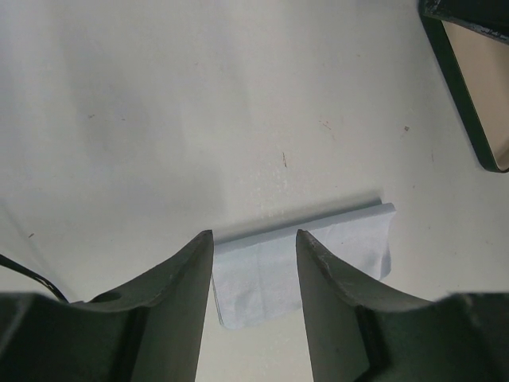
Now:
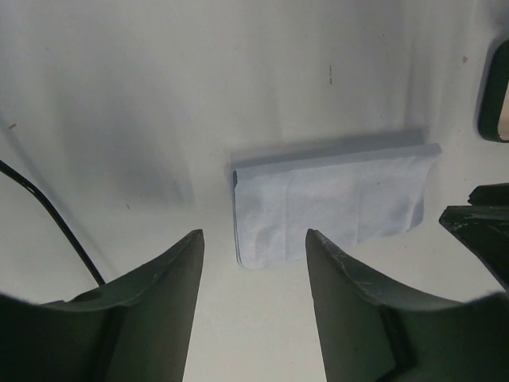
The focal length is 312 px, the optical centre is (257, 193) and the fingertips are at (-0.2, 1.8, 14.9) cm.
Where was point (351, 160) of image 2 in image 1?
[315, 226]
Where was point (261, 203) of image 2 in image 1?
[236, 272]
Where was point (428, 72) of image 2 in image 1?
[373, 144]
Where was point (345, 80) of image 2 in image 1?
[298, 162]
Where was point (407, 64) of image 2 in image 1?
[352, 141]
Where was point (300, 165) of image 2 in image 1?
[268, 237]
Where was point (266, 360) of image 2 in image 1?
out of view
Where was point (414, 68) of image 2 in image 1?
[360, 143]
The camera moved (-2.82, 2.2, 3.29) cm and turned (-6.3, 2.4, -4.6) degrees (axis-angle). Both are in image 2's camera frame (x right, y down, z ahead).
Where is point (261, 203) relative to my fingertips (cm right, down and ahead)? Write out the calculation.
In image 1: (236, 272)
Lens distortion: small
With the camera's turn undone = (236, 272) rotated by (6.3, -2.4, 4.6) degrees = (219, 234)
Disparity in x = 219 - 261 = -42 px
Pixels from centre = 219 - 257 = -38 px
Depth = (focal length * move right - pixels from centre * move ahead) / disparity = (312 * (-2.82) - (-38) * 3.29) / (-42) = (-879.84 - (-125.02)) / (-42) = -754.82 / (-42) = 18.0 cm
Right of the camera = (x - centre x) * depth / focal length = (261 - 257) * 18.0 / 312 = 0.2 cm
Down from the camera = (y - centre y) * depth / focal length = (203 - 193) * 18.0 / 312 = 0.6 cm
Offset = (right, down, depth) - fingertips = (0.2, 0.6, 18.0) - (-0.2, 1.8, 14.9) = (0.4, -1.2, 3.1) cm
Is that point where the fingertips would close? no
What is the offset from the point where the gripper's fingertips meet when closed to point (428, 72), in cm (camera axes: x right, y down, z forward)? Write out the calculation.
In image 1: (373, 144)
Lens distortion: small
With the camera's turn undone = (373, 144) rotated by (6.3, -2.4, 4.6) degrees = (366, 118)
Disparity in x = 366 - 428 = -62 px
Pixels from centre = 366 - 257 = 109 px
Depth = (focal length * move right - pixels from centre * move ahead) / disparity = (312 * (-2.82) - 109 * 3.29) / (-62) = (-879.84 - 358.61) / (-62) = -1238.45 / (-62) = 20.0 cm
Right of the camera ~ 11.1 cm
Down from the camera ~ -7.9 cm
Offset = (right, down, depth) - fingertips = (11.1, -7.9, 20.0) - (-0.2, 1.8, 14.9) = (11.3, -9.7, 5.1) cm
Is that point where the fingertips would close? no
